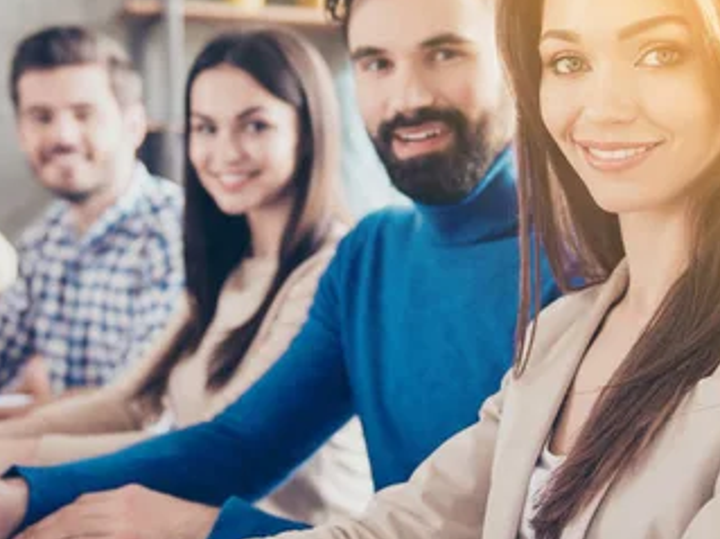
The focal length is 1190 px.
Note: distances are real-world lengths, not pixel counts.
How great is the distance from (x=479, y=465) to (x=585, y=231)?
0.77 feet

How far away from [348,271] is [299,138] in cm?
43

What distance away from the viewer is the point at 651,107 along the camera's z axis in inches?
35.0

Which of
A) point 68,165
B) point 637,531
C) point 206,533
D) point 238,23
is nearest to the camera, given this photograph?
point 637,531

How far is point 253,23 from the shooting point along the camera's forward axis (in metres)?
4.43

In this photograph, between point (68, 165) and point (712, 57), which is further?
point (68, 165)

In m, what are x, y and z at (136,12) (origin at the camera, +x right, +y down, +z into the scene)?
(-0.80, -0.92, 4.29)

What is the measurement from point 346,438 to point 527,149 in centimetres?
86

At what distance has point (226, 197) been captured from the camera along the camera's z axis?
199 cm

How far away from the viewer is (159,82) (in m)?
4.45

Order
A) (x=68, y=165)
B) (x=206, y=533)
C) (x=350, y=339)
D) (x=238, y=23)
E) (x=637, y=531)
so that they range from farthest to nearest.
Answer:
(x=238, y=23) > (x=68, y=165) > (x=350, y=339) > (x=206, y=533) > (x=637, y=531)

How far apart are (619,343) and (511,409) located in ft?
0.36

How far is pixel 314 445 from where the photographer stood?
163 centimetres

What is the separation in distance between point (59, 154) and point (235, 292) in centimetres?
143

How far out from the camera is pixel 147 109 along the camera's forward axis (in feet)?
14.6

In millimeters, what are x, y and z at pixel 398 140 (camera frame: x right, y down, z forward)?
(49, -163, 1507)

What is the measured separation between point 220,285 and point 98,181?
1258mm

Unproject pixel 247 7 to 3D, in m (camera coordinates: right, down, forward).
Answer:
(-0.40, -0.94, 4.28)

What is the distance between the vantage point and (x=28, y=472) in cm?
138

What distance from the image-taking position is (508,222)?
4.79 feet

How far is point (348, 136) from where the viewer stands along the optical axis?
4641mm

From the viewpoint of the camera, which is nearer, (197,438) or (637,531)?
(637,531)

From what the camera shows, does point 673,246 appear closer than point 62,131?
Yes
